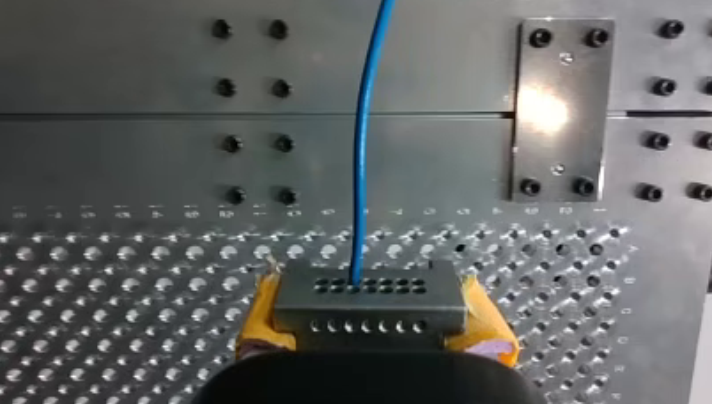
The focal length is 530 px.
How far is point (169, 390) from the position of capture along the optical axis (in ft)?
1.115

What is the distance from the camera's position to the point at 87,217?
0.315 m

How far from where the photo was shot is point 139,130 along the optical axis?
0.304 meters

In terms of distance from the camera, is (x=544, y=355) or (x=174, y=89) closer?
(x=174, y=89)

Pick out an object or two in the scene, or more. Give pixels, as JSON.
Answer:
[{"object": "blue cable", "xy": [360, 151]}, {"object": "connector", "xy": [371, 305]}]

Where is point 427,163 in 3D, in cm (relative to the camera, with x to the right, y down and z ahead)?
(4.1, -2.2, 30.8)

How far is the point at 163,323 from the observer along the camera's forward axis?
0.330 metres

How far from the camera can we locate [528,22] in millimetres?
289

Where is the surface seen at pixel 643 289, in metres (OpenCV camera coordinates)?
(0.176, 0.054, 0.325)

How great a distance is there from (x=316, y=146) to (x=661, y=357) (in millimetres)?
254

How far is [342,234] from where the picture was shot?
31.8 centimetres

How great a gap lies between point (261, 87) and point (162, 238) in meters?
0.107

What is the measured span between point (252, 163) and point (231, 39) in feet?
0.222

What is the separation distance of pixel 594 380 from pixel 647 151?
147 millimetres

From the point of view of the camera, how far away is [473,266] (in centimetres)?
32.3

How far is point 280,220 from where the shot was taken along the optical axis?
1.034ft

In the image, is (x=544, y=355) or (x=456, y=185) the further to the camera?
(x=544, y=355)
